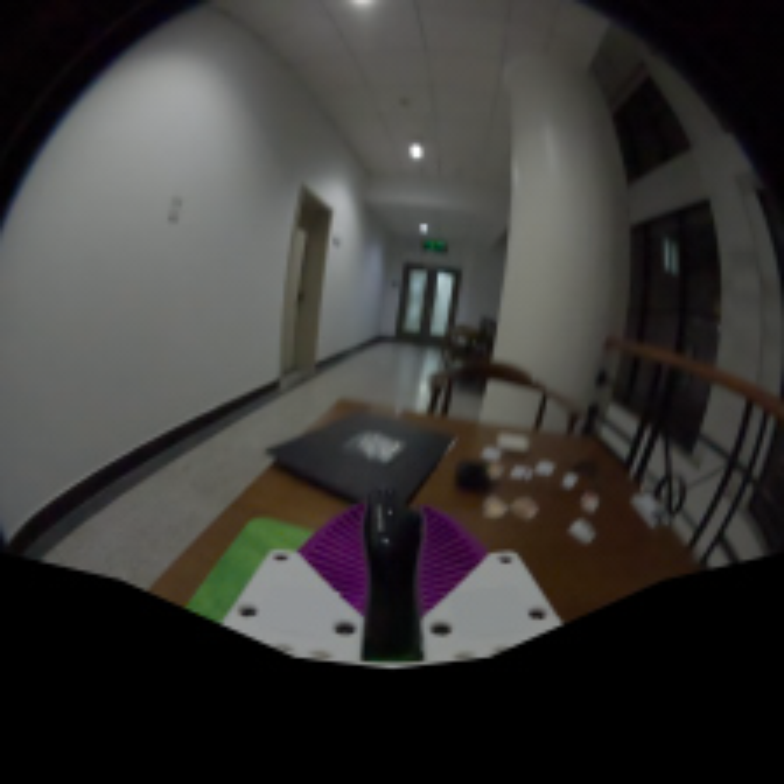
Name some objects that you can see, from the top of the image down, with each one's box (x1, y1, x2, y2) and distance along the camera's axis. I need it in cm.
1. green exit sign: [424, 238, 448, 256]; 634.7 cm
2. glass double door: [399, 266, 458, 343]; 670.9 cm
3. wooden chair: [427, 360, 581, 434]; 135.4 cm
4. black laptop: [270, 413, 455, 504]; 47.2 cm
5. small white block: [497, 434, 528, 452]; 60.0 cm
6. black round object: [455, 462, 494, 490]; 43.5 cm
7. beige round piece: [581, 494, 598, 514]; 41.1 cm
8. beige round piece: [511, 497, 539, 522]; 39.6 cm
9. beige round piece: [483, 497, 508, 518]; 40.4 cm
10. green mat: [186, 518, 312, 623]; 23.7 cm
11. small white block: [567, 522, 595, 546]; 34.3 cm

